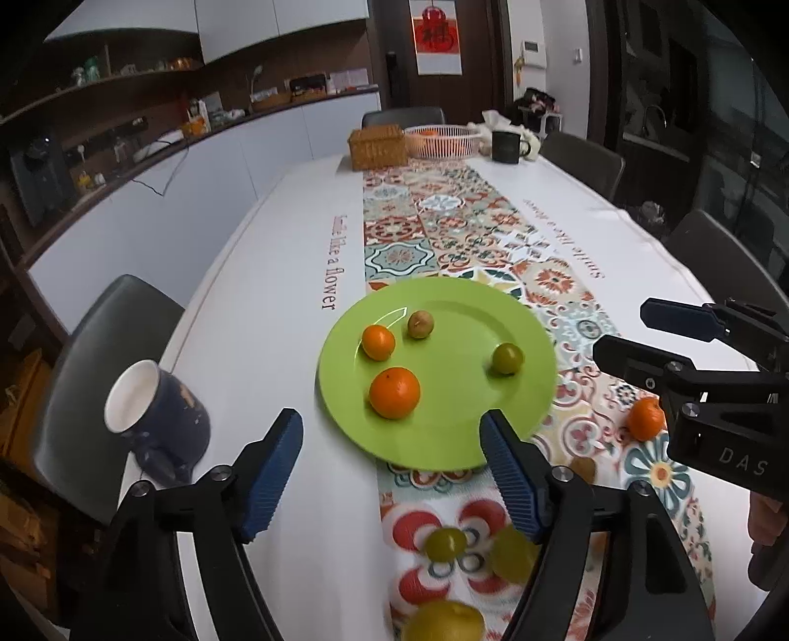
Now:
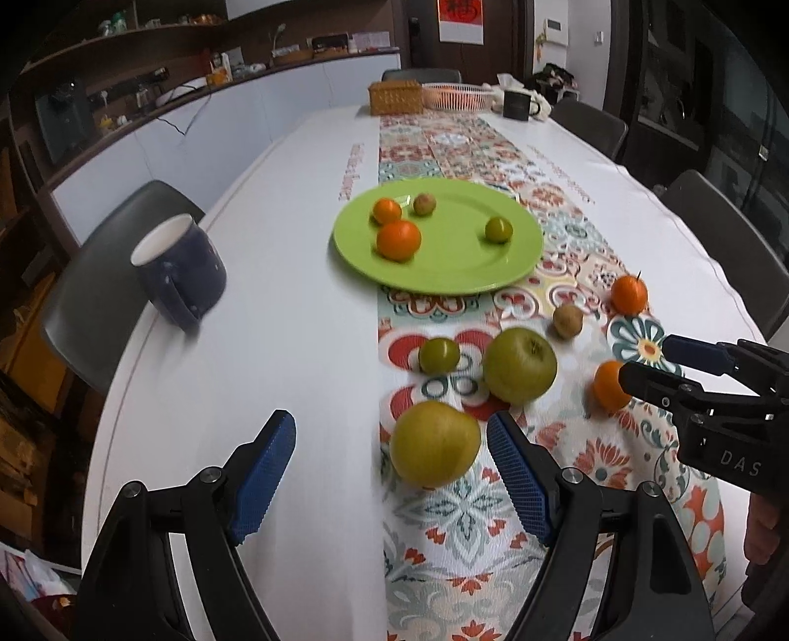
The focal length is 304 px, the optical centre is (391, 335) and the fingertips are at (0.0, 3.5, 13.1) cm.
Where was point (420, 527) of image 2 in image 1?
out of view
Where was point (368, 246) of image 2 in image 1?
[360, 396]
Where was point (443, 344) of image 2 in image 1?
[449, 538]
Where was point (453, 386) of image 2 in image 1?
[460, 564]
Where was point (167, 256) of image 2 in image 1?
[143, 423]
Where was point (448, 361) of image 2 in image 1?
[454, 553]
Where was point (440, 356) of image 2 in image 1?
[447, 549]
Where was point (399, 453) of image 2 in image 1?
out of view
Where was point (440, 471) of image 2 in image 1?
out of view
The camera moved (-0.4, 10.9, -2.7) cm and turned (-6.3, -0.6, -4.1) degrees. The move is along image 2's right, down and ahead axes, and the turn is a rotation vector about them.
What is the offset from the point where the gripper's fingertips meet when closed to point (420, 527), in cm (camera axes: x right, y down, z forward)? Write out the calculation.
Match in image 1: out of view, so can't triangulate
Estimated depth ≈ 15.1 cm
Right of the camera ≈ 1.7 cm
Down from the camera ≈ 11.2 cm
From the fingertips = (right, down, depth) - fingertips = (1.7, 11.2, 15.1) - (0.0, 3.5, 13.1) = (1.7, 7.7, 2.0) cm
Between the fingers? no
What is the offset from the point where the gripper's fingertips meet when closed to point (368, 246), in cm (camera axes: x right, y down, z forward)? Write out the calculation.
Match in image 1: (360, 396)
Lens distortion: small
With the camera's turn undone = (360, 396) rotated by (6.3, 0.6, 4.1) degrees = (361, 360)
Disparity in y = 360 - 246 = 114 px
Pixels from centre = 360 - 335 = 25 px
Depth = (focal length · move down - pixels from centre · move ahead) / disparity = (304 · 10.9 - 25 · (-2.7)) / 114 = (3313.6 - (-67.5)) / 114 = 3381.1 / 114 = 29.7 cm
Right of the camera ≈ -2.3 cm
Down from the camera ≈ -9.0 cm
From the fingertips = (right, down, depth) - fingertips = (-2.3, -9.0, 29.7) - (0.0, 3.5, 13.1) = (-2.3, -12.5, 16.6) cm
Between the fingers? no
